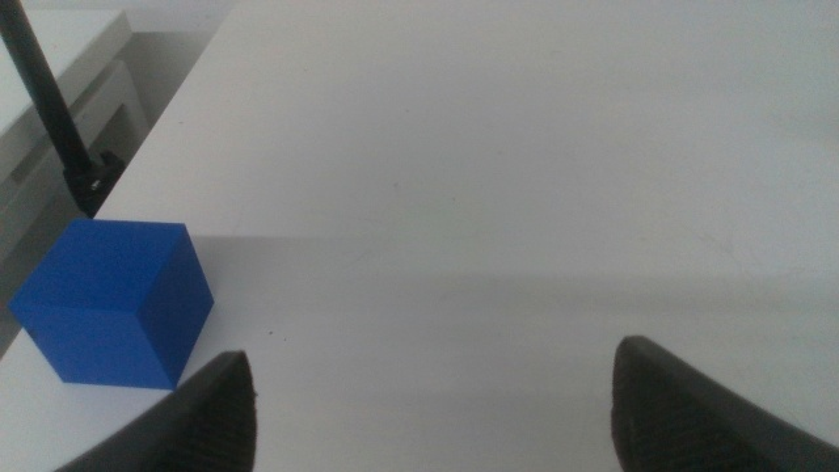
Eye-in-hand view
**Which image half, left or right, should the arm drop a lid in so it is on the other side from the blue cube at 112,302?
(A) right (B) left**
(A) right

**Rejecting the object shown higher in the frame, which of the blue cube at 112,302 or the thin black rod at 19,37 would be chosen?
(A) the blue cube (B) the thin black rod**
(A) the blue cube

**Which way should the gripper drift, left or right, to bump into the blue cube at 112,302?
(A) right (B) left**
(B) left

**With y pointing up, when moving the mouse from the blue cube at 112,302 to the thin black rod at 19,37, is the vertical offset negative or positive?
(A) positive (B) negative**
(A) positive

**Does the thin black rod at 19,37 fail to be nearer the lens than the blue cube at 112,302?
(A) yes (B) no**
(A) yes

